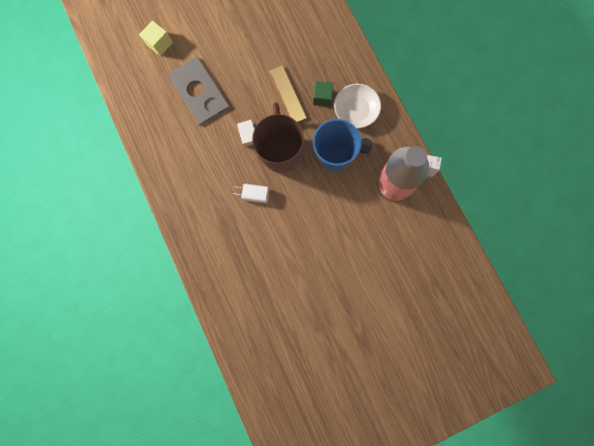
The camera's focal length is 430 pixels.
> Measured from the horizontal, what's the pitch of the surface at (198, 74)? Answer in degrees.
0
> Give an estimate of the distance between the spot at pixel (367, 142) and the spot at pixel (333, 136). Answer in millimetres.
67
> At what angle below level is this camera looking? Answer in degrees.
82
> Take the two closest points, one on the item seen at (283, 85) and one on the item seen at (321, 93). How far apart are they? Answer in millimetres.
23
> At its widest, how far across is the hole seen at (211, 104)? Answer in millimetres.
28
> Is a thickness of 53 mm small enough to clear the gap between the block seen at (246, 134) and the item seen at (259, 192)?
yes
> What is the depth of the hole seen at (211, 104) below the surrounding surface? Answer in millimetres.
4
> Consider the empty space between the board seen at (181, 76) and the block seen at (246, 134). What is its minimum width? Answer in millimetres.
42
